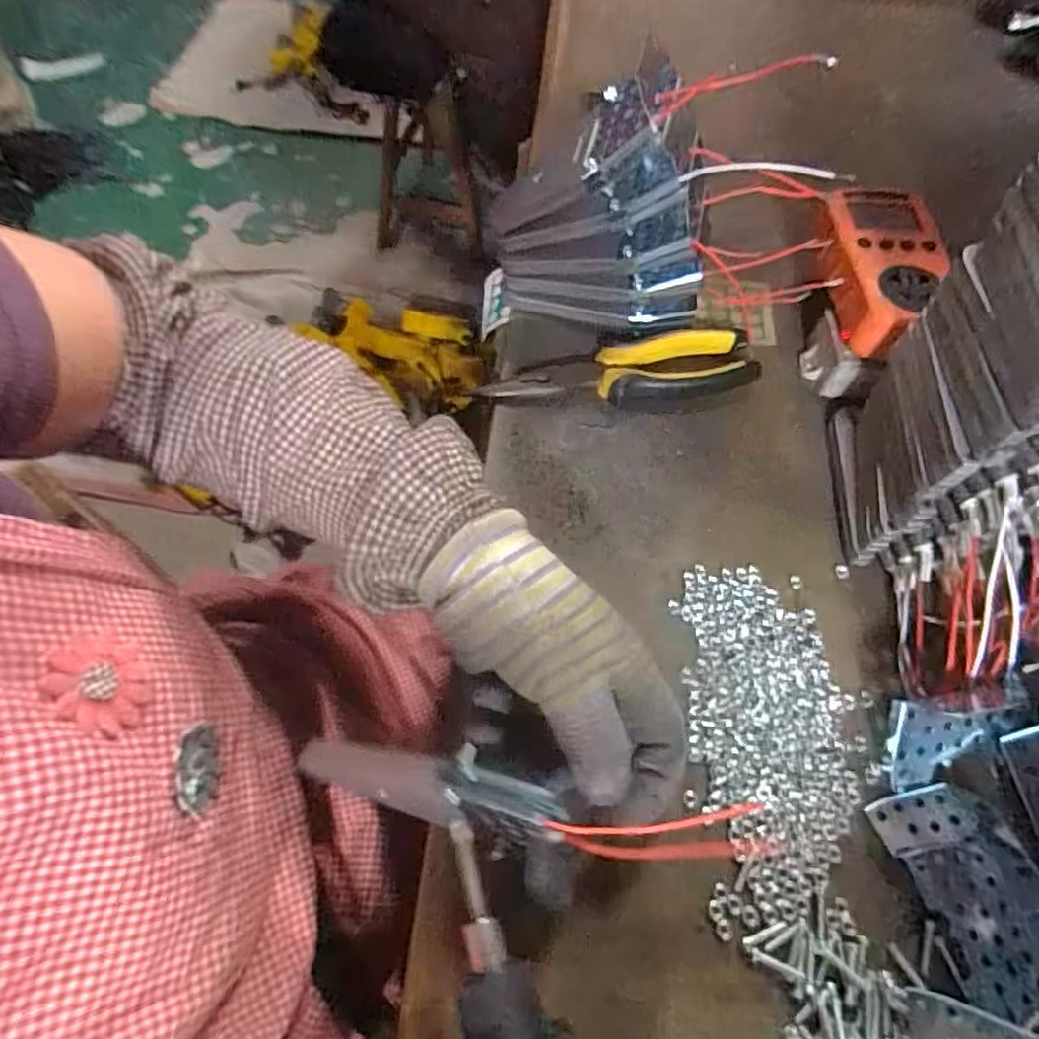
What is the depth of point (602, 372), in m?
0.389
